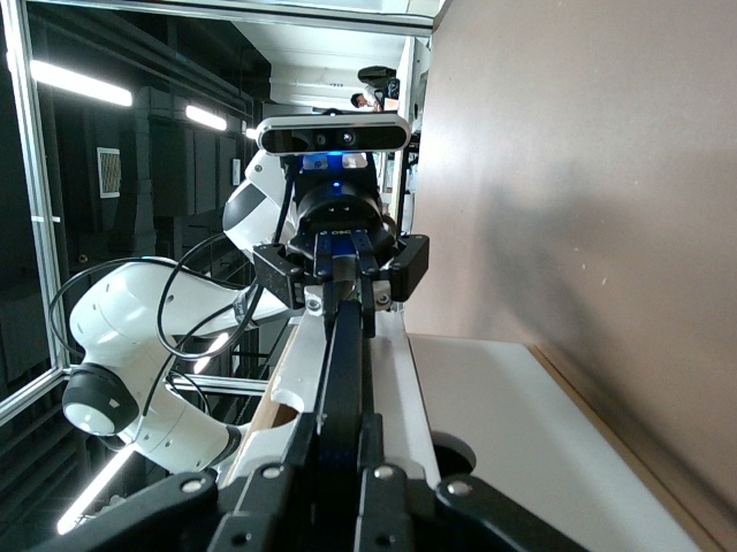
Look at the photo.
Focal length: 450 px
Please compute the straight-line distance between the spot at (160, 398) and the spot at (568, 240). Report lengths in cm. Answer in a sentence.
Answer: In the real scene, the spot at (160, 398) and the spot at (568, 240) are separated by 61.1cm, point to point.
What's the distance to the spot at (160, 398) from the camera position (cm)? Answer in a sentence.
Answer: Looking through the camera, the spot at (160, 398) is about 66.9cm away.
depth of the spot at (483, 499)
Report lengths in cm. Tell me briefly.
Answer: From the lens, the spot at (483, 499) is about 10.5cm away.
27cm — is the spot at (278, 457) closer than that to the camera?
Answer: Yes.
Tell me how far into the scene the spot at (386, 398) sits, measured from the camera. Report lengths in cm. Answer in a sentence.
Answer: The estimated depth of the spot at (386, 398) from the camera is 21.1cm.
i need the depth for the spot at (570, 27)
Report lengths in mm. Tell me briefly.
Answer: Measured from the camera, the spot at (570, 27) is 355mm away.
